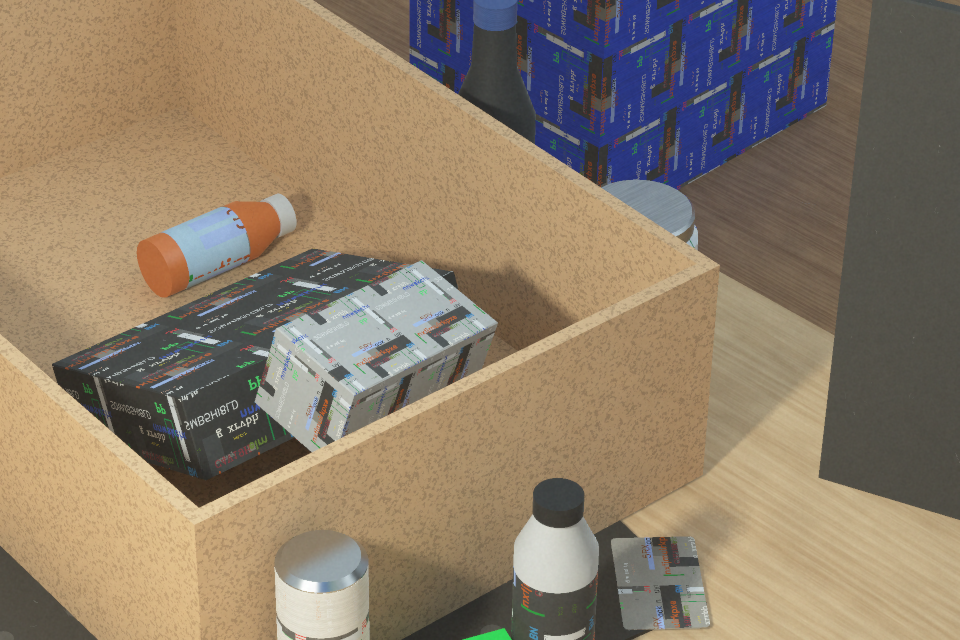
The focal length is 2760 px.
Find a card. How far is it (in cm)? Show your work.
Pixel: (659, 583)
Endpoints: (618, 589), (700, 577)
Span in the image = √((700 - 618)² + (589 - 577)²) = 83 px
Physical span ≈ 5.4 cm
Distance = focal length × physical span / span in the image = 2760 × 5.4 / 83 = 179.6 cm
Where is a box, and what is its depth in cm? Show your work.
Pixel: (372, 355)
Endpoints: (260, 406), (472, 302)
Span in the image = √((472 - 260)² + (406 - 302)²) = 236 px
Physical span ≈ 14.8 cm
Distance = focal length × physical span / span in the image = 2760 × 14.8 / 236 = 173.1 cm
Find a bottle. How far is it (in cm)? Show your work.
Pixel: (212, 243)
Endpoints: (142, 273), (293, 209)
Span in the image = √((293 - 142)² + (273 - 209)²) = 164 px
Physical span ≈ 12.1 cm
Distance = focal length × physical span / span in the image = 2760 × 12.1 / 164 = 203.6 cm
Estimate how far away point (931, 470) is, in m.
1.559
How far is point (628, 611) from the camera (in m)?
1.721
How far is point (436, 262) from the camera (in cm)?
197.4
